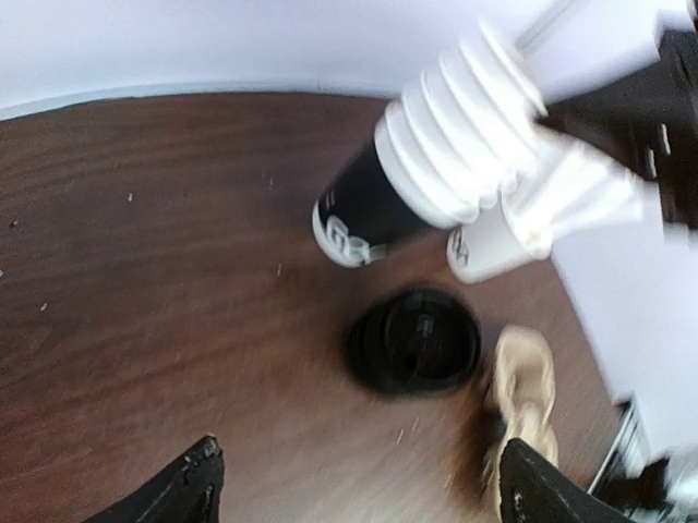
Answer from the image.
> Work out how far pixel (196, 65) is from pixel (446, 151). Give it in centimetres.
34.4 centimetres
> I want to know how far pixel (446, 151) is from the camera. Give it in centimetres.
18.7 centimetres
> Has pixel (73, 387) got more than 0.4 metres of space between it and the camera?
No
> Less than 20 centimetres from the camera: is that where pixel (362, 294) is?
No
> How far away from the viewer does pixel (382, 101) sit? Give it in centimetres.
53.0 centimetres
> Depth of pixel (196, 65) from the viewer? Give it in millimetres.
358 millimetres
